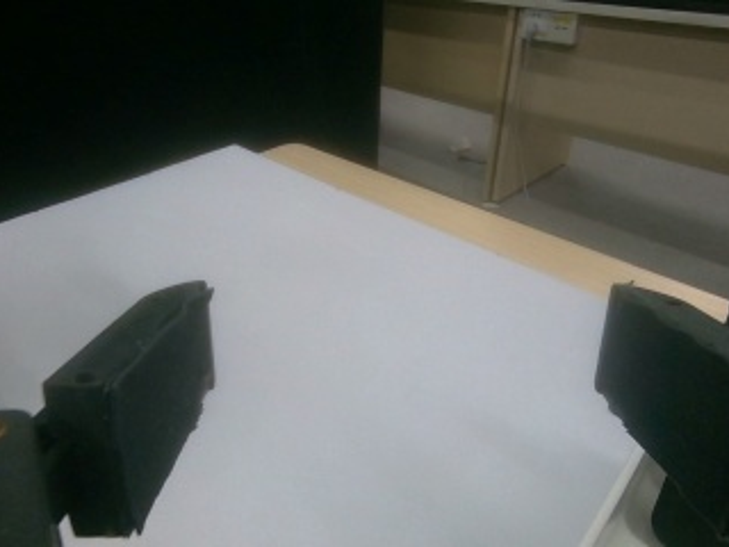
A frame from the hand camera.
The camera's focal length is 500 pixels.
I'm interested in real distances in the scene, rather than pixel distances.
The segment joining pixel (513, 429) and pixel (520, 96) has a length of 158.3 centimeters.
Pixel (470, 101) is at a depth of 177.9 centimeters.
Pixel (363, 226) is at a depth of 47.6 centimeters.
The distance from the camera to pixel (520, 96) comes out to 164.7 centimeters.
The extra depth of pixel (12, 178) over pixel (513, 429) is 77.1 centimeters.
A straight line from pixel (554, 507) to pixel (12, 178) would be 121.8 centimeters long.
